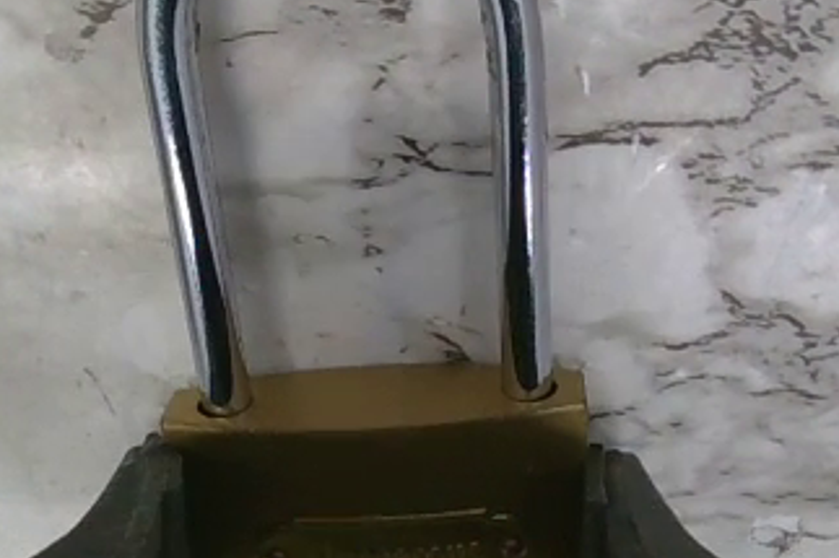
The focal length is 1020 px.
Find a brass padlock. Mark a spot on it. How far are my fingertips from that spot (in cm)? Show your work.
Where the fingertips would meet: pixel (406, 474), depth ≈ 14.9 cm
Brass padlock: pixel (383, 512), depth ≈ 13.6 cm
Ahead = object depth − fingertip depth = 13.6 − 14.9 = -1.3 cm
Right of the fingertips ≈ -0.3 cm
Down from the fingertips ≈ 0.3 cm
Distance = √(ahead² + right² + down²) = √((-1.3)² + (-0.3)² + 0.3²) = 1.4 cm
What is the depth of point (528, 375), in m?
0.133
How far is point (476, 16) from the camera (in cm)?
12.2
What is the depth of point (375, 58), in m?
0.124
